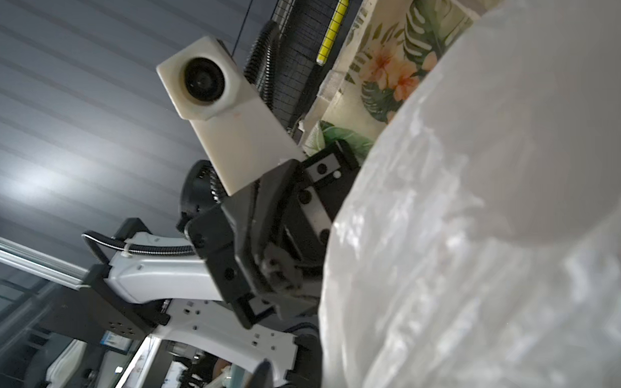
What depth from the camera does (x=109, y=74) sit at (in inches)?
27.44

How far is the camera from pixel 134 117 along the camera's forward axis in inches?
28.50

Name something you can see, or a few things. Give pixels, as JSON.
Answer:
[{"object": "bag", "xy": [567, 260]}]

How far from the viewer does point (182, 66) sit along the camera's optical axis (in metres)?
0.168

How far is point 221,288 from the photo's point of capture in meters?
0.193

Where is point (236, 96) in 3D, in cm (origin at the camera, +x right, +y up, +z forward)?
(-3.9, 4.8, 18.0)

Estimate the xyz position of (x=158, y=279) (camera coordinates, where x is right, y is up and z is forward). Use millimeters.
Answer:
(-159, -84, 367)

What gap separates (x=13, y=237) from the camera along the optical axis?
2.675 ft

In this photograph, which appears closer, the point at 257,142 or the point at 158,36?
the point at 257,142

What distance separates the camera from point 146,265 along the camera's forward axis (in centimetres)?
37.6

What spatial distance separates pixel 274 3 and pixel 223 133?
55.9cm

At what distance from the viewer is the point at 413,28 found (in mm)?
281

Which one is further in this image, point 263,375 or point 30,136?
point 30,136

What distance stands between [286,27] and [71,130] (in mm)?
496

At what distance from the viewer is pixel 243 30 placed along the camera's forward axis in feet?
2.179

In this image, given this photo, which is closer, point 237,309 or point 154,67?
point 237,309

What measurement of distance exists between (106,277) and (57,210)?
0.533 meters
